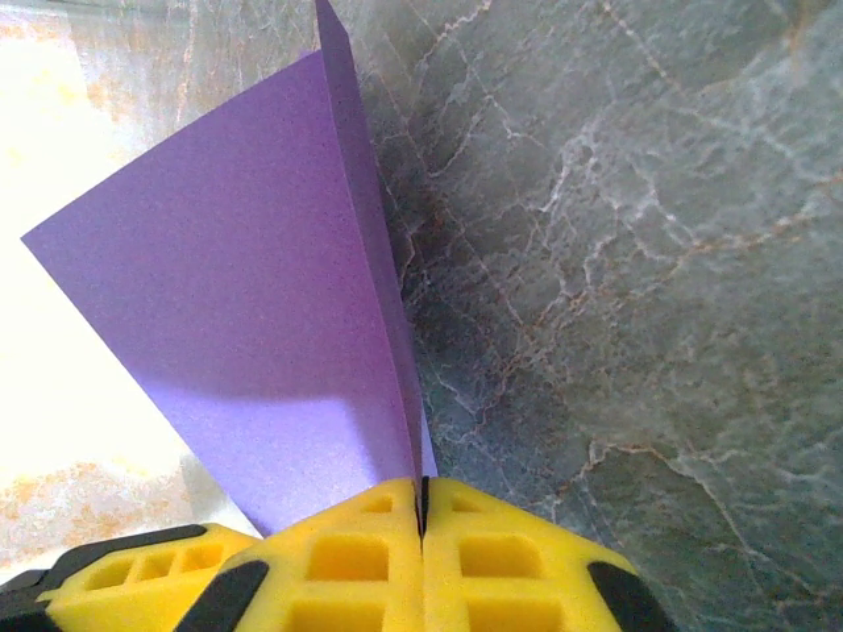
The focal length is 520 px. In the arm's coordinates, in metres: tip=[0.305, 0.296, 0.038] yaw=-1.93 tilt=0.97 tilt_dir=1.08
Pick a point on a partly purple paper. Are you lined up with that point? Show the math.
Partly purple paper: at (227, 262)
Going straight down, the gripper lands at: (511, 466)
Offset right in the image ≈ -0.061 m
Offset up in the image ≈ 0.035 m
Image right, in the arm's axes = (cos(yaw), sin(yaw)) = (cos(-1.93), sin(-1.93)) = (-0.352, -0.936)
Image up, in the arm's axes = (-sin(yaw), cos(yaw)) = (0.936, -0.352)
Move = offset right × image right + offset up × image up = -0.061 × (-0.352, -0.936) + 0.035 × (0.936, -0.352) = (0.054, 0.045) m
Target = tip + move = (0.305, 0.296) + (0.054, 0.045) = (0.359, 0.341) m
Length of the move = √(0.054² + 0.045²) = 0.070 m
Lined up (within 0.02 m)? 0.070 ≥ 0.02, so no
